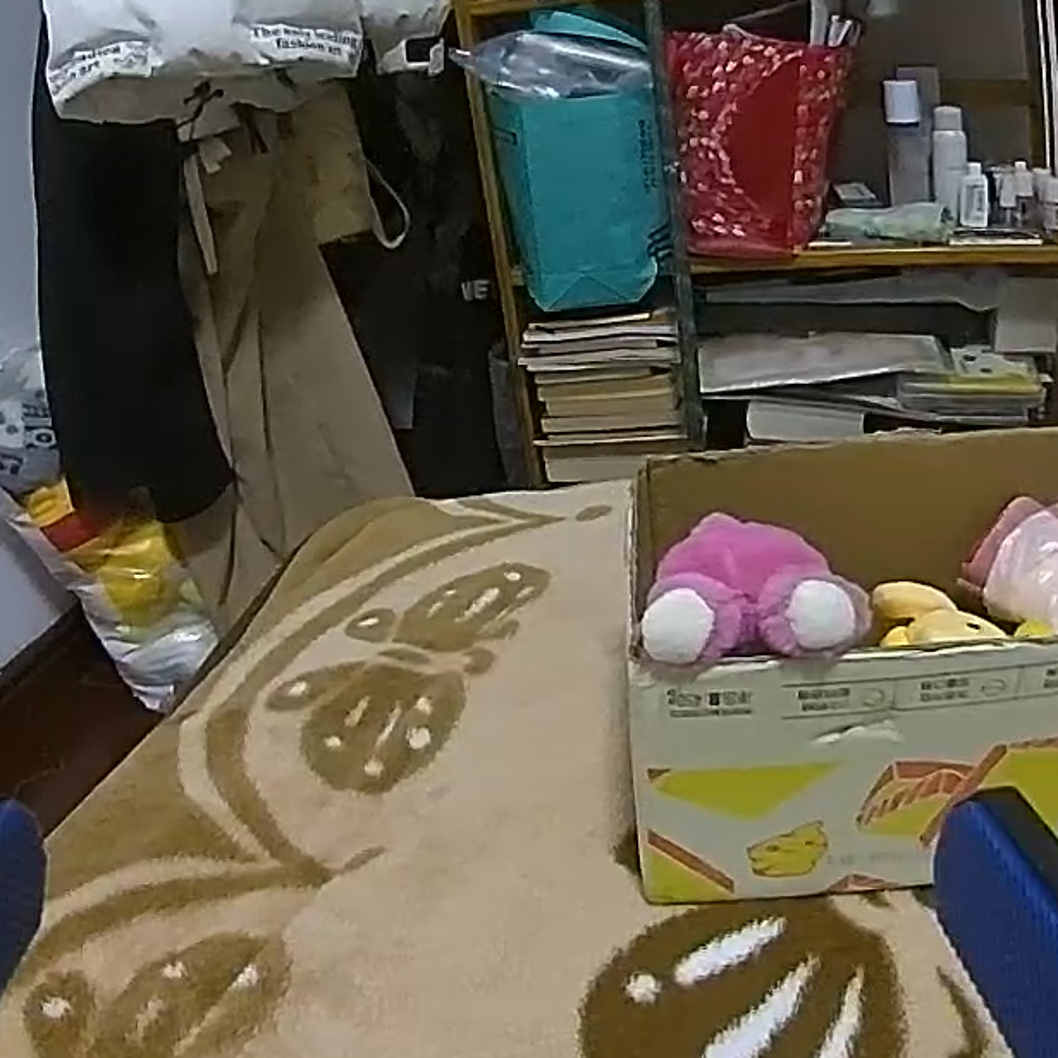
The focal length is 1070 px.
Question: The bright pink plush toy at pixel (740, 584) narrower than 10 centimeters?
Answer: yes

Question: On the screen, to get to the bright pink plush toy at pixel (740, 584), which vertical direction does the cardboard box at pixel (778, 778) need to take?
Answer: up

